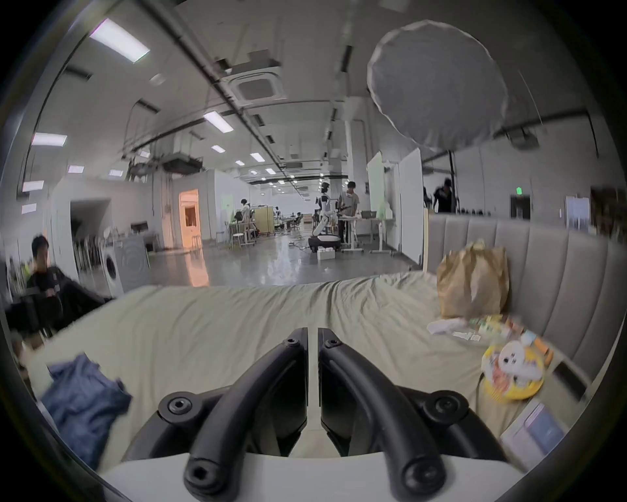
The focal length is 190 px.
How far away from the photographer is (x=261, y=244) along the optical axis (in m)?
5.600

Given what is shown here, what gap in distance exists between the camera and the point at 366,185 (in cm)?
557.2

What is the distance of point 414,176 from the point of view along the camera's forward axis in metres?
2.383

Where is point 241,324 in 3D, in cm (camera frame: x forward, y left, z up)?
(62.0, 26.6, -27.1)

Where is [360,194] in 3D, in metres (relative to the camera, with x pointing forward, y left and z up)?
(5.573, -1.460, 1.779)

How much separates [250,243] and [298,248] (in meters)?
2.026

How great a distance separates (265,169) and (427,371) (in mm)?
8066

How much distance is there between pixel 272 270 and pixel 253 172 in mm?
5632

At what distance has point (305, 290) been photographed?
92.6cm

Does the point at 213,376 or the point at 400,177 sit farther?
the point at 400,177

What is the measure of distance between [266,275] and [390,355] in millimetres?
2641

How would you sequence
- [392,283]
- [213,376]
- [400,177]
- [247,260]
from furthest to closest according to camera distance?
[247,260], [400,177], [392,283], [213,376]

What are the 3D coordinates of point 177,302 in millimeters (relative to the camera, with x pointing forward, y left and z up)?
(778, 716, -268)

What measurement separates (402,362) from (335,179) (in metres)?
7.168

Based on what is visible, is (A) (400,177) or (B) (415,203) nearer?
(B) (415,203)

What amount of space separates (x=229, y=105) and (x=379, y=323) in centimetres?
494.5

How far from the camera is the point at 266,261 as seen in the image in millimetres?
3787

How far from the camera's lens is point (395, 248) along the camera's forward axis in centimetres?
376.0

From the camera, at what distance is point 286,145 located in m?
7.007

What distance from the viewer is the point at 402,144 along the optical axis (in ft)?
18.389

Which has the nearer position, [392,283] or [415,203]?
[392,283]

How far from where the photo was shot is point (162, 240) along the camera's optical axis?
558.9 centimetres

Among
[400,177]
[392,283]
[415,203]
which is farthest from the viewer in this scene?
[400,177]
